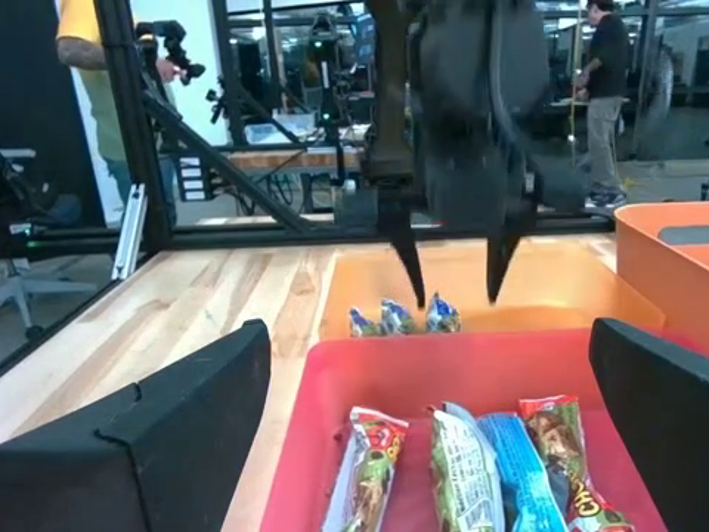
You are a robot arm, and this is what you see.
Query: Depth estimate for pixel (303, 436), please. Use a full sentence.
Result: The distance between the lens and pixel (303, 436) is 27.4 cm.
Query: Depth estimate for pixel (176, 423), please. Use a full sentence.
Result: The distance between the lens and pixel (176, 423) is 7.0 cm.
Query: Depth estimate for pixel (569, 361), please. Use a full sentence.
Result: The distance between the lens and pixel (569, 361) is 31.9 cm.
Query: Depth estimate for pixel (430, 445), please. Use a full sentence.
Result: The distance between the lens and pixel (430, 445) is 29.0 cm.
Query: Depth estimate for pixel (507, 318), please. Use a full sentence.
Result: The distance between the lens and pixel (507, 318) is 49.2 cm.
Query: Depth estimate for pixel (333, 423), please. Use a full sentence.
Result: The distance between the lens and pixel (333, 423) is 32.9 cm.
